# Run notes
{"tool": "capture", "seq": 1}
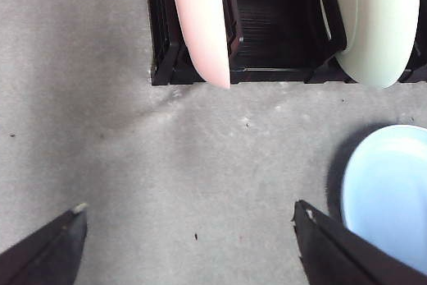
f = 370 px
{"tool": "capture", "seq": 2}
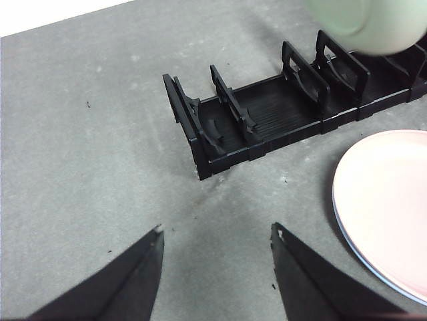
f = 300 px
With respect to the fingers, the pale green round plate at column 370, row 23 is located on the right.
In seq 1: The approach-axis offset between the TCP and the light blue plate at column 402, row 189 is 0.245 m.
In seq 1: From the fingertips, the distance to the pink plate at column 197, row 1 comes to 0.151 m.
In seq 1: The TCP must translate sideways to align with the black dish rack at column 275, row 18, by 0.094 m to the right.
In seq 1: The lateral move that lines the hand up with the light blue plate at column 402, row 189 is 0.225 m to the right.
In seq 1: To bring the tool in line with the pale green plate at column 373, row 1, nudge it right.
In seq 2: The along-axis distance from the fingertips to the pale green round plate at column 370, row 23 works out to 0.158 m.
